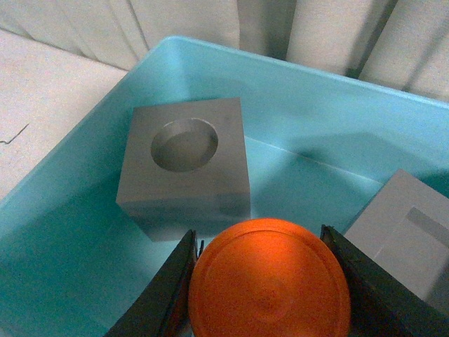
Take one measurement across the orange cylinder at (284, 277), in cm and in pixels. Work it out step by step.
Real span ~ 4.3 cm
Edge pixels: (191, 277), (344, 277)
Span in the image = 344 - 191 = 153 px
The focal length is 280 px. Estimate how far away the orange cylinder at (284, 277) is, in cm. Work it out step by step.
Distance = focal length * real span / span in the image = 280 * 4.3 / 153 = 7.9 cm
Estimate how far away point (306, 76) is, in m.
0.225
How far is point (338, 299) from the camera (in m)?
0.076
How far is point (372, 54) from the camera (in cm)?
21.1
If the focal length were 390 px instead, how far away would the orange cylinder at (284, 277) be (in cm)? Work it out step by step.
Distance = focal length * real span / span in the image = 390 * 4.3 / 153 = 11.0 cm
